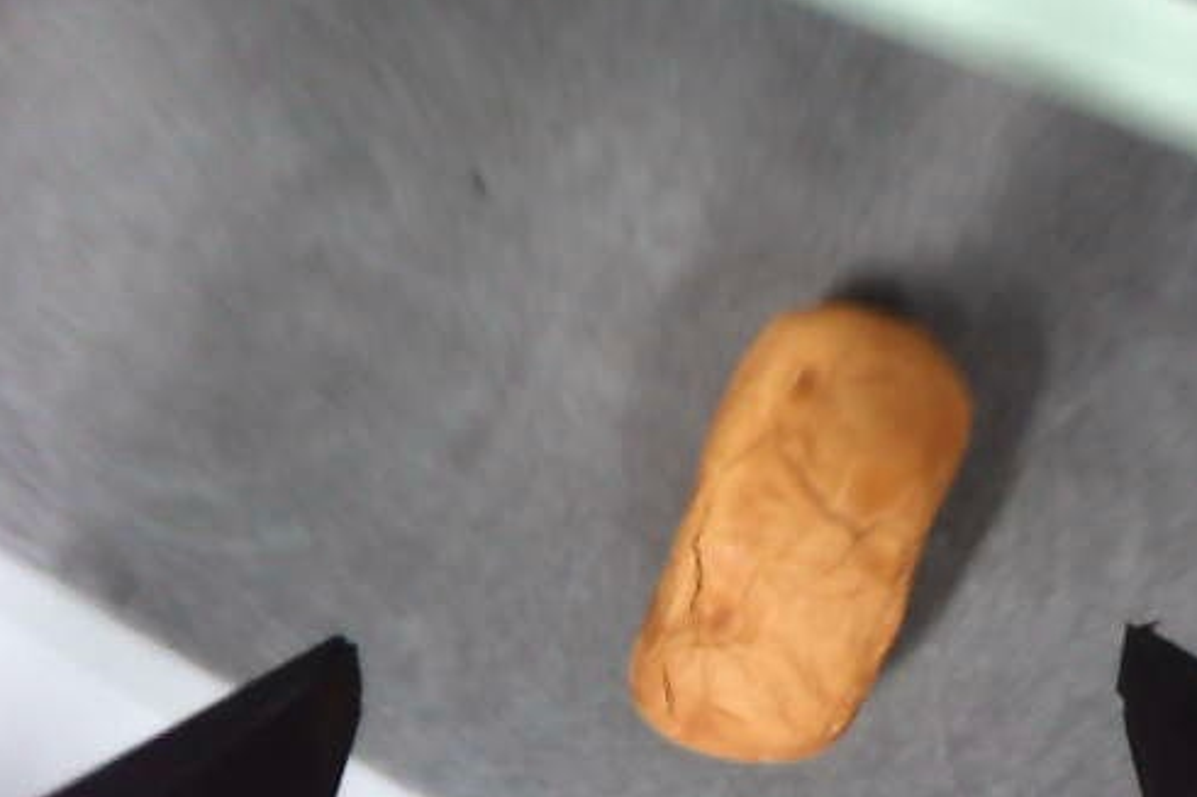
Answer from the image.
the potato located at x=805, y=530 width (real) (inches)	1.7
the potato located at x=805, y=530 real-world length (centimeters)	9.1
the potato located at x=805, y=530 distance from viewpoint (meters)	0.196
